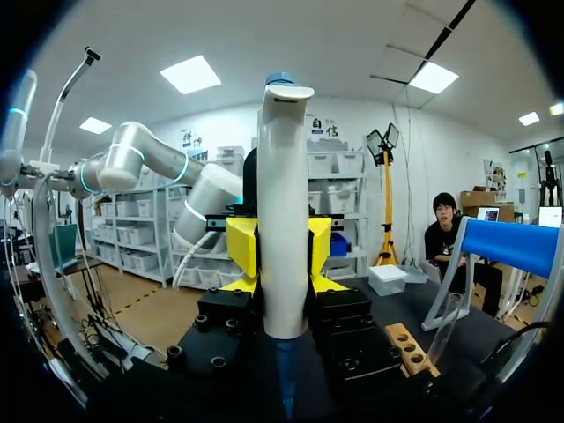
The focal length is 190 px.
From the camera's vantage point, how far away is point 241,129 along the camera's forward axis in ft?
8.053

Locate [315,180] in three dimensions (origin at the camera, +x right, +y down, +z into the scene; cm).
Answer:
(36.5, -30.7, 222.0)

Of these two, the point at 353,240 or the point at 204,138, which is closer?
the point at 353,240

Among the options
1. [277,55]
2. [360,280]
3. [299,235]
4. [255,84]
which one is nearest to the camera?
[299,235]

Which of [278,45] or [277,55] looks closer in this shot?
[278,45]

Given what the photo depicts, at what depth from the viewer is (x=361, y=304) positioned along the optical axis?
0.238ft

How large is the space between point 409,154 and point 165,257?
12.620 feet

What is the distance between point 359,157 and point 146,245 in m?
3.027

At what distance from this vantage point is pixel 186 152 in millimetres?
2515

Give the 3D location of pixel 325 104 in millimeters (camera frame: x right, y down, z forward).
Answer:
(577, -1462, 2367)

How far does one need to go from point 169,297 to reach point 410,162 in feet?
12.199

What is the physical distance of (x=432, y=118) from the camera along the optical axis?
2.220m

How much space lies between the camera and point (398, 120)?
2280 mm

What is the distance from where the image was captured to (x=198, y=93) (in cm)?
206.4

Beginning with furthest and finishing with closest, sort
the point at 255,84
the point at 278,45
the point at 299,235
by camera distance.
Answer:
the point at 255,84
the point at 278,45
the point at 299,235

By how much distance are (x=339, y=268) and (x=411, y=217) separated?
4.311 feet

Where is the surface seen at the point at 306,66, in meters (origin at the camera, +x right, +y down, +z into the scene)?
(0.238, -1.611, 1.709)

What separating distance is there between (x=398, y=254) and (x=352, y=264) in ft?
2.462

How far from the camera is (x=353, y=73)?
175.4 centimetres

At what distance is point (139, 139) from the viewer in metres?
0.364

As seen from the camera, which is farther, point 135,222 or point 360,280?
point 135,222

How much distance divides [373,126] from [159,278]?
3.727 meters

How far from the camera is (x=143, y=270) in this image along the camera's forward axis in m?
2.054
